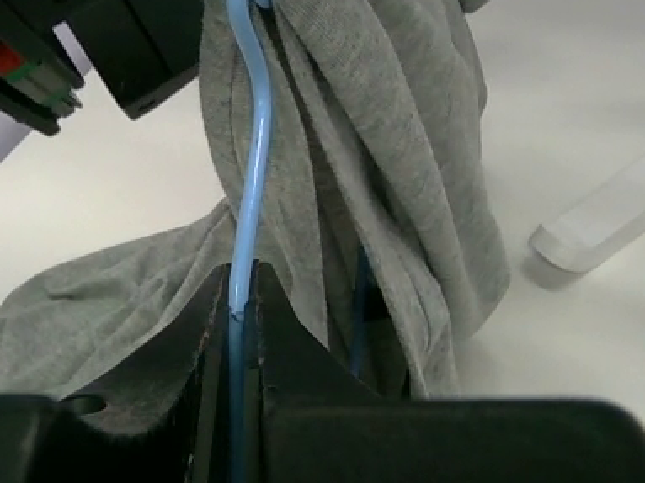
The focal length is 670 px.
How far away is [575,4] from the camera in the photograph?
0.54 meters

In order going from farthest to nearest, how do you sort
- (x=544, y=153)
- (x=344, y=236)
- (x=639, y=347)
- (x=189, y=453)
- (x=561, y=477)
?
(x=544, y=153)
(x=639, y=347)
(x=344, y=236)
(x=189, y=453)
(x=561, y=477)

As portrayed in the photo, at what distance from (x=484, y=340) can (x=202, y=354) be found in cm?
31.7

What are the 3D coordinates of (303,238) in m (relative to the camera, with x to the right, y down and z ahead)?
(-0.004, -0.001, 0.139)

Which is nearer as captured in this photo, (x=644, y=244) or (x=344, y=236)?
(x=344, y=236)

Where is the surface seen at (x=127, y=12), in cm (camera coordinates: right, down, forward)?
(-5.0, -5.9, 16.3)

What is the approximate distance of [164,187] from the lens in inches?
21.80

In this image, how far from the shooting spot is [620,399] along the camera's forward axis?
1.147 ft

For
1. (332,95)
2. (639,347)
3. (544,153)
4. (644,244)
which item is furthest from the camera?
(544,153)

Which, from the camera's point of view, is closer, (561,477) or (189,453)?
(561,477)

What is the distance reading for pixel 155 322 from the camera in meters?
0.41

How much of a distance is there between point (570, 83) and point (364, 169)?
1.252ft

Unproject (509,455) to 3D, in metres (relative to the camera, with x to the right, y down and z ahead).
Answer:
(0.009, 0.010, 0.034)

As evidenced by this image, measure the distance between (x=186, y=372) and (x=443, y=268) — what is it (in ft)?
0.39

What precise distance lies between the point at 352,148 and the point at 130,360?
8.0 cm

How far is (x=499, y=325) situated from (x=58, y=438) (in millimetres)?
377

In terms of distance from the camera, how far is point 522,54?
1.714 ft

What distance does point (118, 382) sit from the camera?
84 millimetres

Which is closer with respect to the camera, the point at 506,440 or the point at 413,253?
the point at 506,440

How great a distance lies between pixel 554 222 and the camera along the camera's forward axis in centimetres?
39.6

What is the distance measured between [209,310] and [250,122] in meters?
0.04

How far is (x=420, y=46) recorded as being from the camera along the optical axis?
0.575 feet

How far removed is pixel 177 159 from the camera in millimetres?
572
